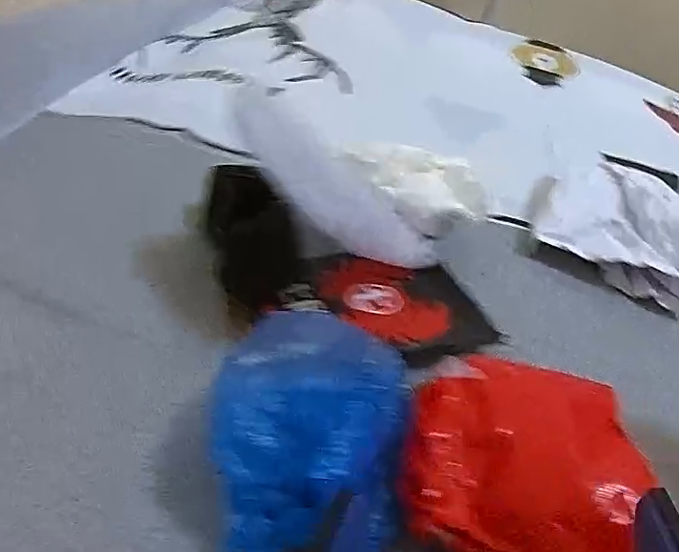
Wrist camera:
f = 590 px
What depth does the camera see the crumpled blue bag @ (302, 432) at?
124 mm.
What depth does the camera see the crumpled red plastic bag @ (521, 470) at?
125 mm.
What depth does the camera see the point at (405, 262) at?
210 mm.
What depth does the camera see the point at (252, 317) at?
194 mm.
What depth does the camera see the point at (280, 299) at?
195 mm.
What depth does the camera see the point at (414, 513) at?
129 mm.
Quick one: depth of the point at (642, 390)?
Estimated at 192 mm.
Let me know the depth of the point at (555, 461).
125 mm.
